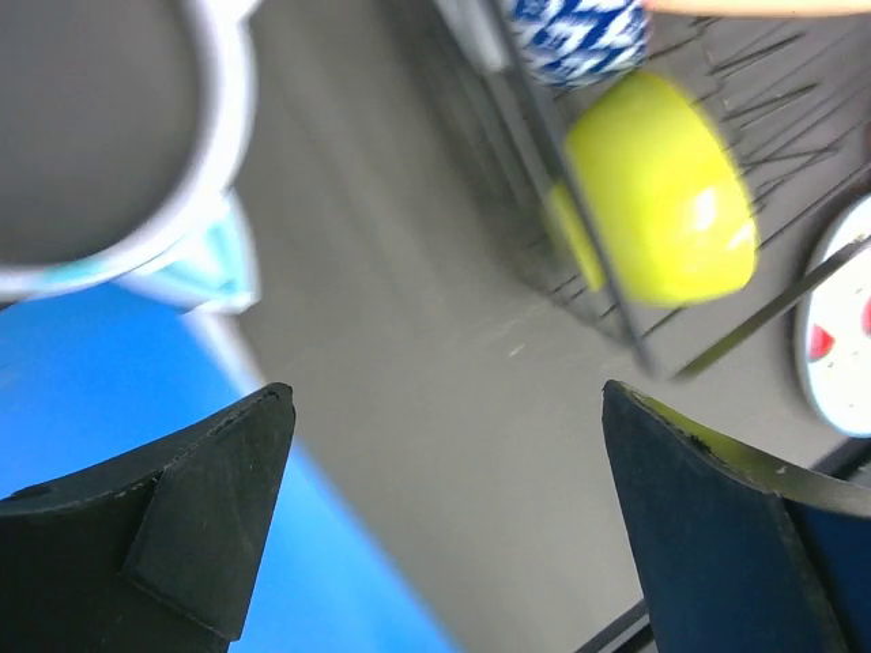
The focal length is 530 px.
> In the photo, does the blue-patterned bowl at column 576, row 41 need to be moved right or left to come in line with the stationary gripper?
Left.
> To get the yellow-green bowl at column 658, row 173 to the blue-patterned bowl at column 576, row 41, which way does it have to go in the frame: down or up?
Up.
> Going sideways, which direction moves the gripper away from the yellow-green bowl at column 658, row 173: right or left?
Left.
